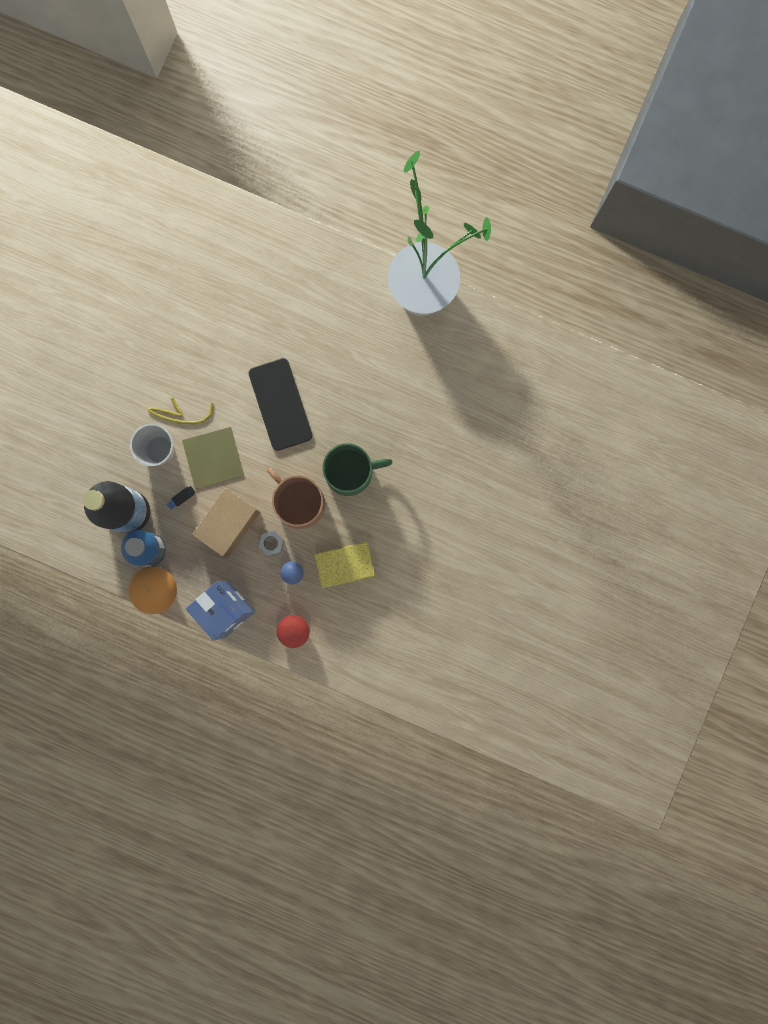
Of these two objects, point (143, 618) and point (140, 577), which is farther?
point (143, 618)

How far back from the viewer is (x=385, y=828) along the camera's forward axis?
333.2 centimetres

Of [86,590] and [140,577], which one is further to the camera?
[86,590]

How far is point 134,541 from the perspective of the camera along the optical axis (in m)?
2.284

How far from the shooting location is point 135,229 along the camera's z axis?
245.8 cm

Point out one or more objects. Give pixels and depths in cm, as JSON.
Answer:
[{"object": "ball", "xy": [293, 631], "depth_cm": 236.0}, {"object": "bottle", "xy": [116, 507], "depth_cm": 220.7}]

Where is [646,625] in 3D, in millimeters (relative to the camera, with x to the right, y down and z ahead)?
(455, 197, 2417)

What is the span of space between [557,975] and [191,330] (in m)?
1.823

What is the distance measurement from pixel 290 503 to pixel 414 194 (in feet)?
1.891

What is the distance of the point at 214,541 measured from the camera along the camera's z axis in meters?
2.342

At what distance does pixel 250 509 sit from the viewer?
2345 mm

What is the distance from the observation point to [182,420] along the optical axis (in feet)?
7.990

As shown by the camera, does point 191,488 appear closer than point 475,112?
Yes

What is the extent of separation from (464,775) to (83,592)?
1017 millimetres

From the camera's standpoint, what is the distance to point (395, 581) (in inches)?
95.34

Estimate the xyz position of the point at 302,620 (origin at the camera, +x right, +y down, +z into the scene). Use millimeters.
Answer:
(-139, 185, 2377)

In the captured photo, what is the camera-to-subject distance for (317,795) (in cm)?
333.7

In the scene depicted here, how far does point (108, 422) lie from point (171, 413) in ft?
0.368
